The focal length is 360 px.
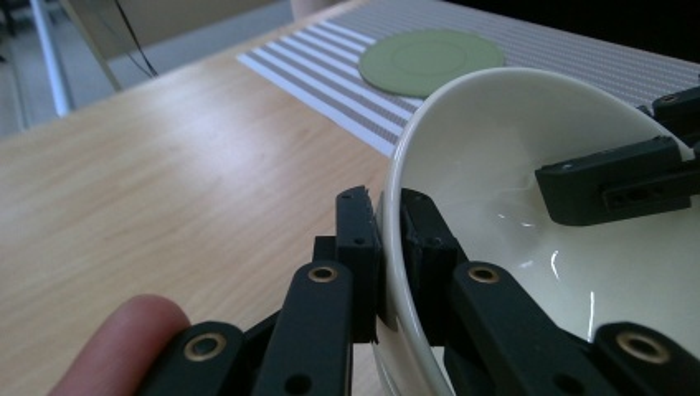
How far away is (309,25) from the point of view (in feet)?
1.720

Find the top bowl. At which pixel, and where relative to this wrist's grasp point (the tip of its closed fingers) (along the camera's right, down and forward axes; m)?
(529, 124), offset (0.059, -0.036, 0.023)

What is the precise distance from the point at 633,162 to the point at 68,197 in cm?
38.9

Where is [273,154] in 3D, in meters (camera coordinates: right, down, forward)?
(-0.069, -0.040, 0.323)

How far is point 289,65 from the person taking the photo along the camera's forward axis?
442 mm

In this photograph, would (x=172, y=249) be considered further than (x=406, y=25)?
No

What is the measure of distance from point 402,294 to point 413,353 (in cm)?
1.1

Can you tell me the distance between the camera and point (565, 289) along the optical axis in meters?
0.157

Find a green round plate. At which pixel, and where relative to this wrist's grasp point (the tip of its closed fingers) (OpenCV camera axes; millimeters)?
(430, 60), offset (80, -163, 290)

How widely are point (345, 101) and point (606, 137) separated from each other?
27.4 cm

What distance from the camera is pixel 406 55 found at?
1.370ft

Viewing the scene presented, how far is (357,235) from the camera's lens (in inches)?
3.16

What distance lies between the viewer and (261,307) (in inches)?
8.63

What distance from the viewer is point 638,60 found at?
36.9cm

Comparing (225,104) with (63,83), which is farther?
(63,83)

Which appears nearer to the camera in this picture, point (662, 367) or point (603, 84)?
point (662, 367)

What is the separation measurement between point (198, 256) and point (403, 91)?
24.6 cm

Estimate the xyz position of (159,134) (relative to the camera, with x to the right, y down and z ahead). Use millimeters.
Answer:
(-196, -66, 366)

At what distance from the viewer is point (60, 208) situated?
0.993 ft
